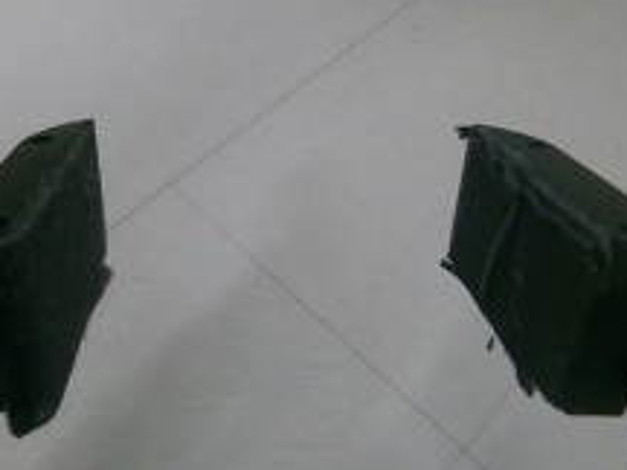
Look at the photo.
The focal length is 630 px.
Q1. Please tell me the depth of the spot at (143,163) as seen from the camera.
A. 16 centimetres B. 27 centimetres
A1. A

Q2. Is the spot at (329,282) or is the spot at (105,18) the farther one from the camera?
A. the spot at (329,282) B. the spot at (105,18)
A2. B

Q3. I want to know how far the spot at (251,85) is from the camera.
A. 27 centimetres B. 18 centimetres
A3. B

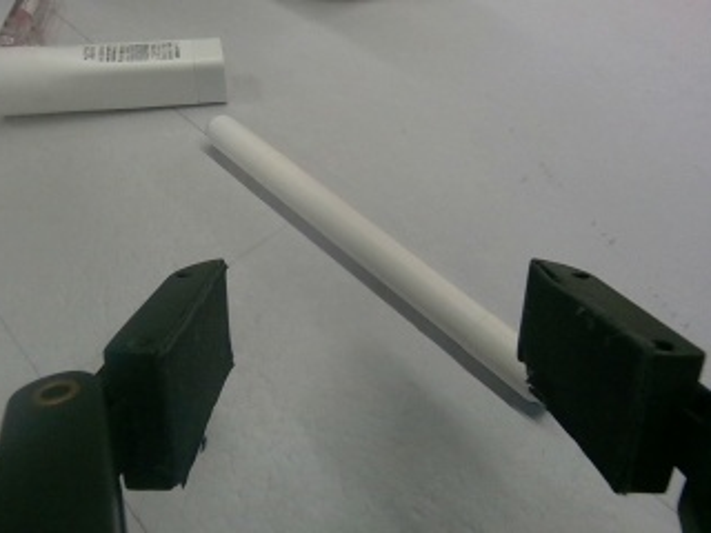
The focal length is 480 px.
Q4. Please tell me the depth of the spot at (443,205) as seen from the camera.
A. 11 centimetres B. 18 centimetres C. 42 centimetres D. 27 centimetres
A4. B

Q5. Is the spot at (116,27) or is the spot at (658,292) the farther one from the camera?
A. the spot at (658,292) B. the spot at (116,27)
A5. B

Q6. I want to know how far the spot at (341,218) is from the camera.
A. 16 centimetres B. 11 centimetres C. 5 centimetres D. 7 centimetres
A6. A

